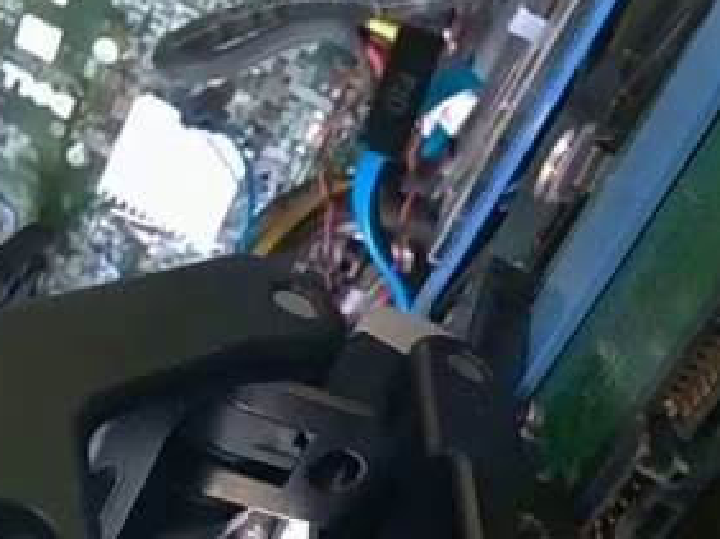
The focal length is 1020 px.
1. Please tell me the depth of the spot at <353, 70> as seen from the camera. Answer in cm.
37.5
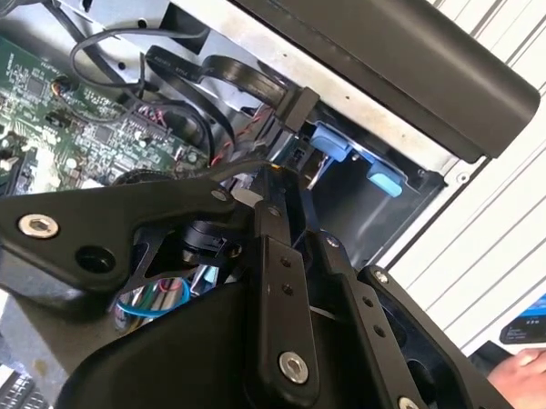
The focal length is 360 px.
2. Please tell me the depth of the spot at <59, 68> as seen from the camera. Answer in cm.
28.2
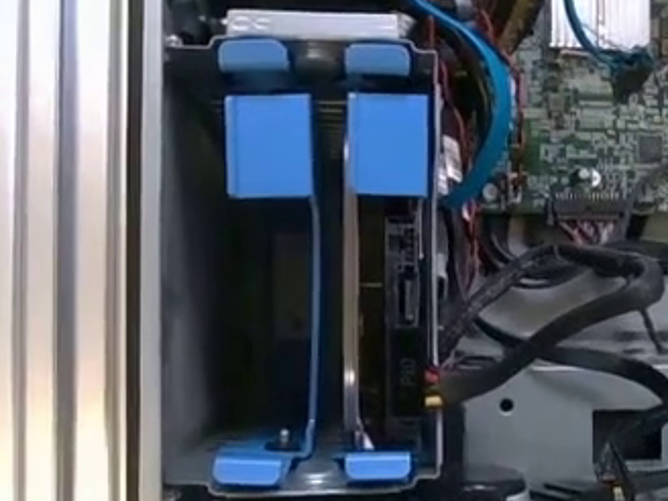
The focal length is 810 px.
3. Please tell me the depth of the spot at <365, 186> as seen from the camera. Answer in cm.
20.8
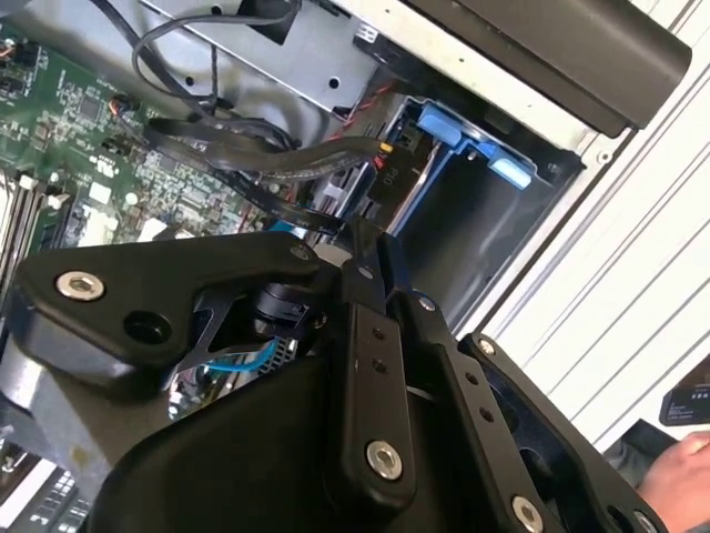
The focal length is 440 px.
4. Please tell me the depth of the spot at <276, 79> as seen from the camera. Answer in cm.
21.2
